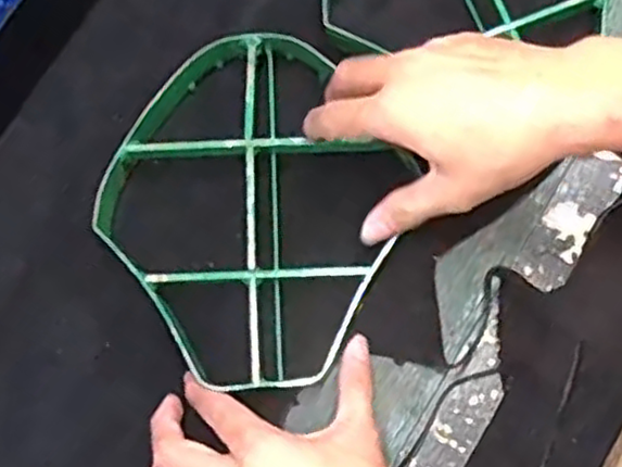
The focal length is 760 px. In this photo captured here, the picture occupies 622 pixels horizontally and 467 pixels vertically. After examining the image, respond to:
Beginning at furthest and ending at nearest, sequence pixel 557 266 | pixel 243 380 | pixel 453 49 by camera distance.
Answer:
1. pixel 557 266
2. pixel 243 380
3. pixel 453 49

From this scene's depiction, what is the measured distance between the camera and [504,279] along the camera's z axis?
48.9 cm

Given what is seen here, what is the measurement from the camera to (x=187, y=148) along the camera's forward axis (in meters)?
0.491

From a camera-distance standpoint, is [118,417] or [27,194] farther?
[27,194]

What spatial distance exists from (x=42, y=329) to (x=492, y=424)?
1.008 ft

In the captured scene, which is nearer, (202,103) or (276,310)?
(276,310)

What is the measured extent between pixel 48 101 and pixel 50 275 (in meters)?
0.133

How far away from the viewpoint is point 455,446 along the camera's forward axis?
0.490 metres

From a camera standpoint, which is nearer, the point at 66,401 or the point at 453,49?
the point at 453,49

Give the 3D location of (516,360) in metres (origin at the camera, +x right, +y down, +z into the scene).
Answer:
(0.133, 0.082, 0.494)

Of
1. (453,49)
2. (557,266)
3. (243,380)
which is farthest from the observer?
(557,266)

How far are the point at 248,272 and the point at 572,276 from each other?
21.3 centimetres

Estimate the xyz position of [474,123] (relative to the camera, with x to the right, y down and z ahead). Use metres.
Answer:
(0.083, -0.056, 0.384)

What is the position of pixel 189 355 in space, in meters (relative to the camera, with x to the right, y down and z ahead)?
(-0.074, 0.075, 0.466)

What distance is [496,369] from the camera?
0.497 meters

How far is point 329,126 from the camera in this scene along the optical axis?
1.455 ft

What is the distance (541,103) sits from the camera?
0.367m

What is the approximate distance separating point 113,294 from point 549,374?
0.295m

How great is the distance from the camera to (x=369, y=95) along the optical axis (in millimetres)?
424

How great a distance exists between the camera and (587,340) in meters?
0.483

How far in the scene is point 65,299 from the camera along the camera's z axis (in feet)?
1.726

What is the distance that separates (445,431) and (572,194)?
182mm

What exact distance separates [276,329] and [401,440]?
105 millimetres
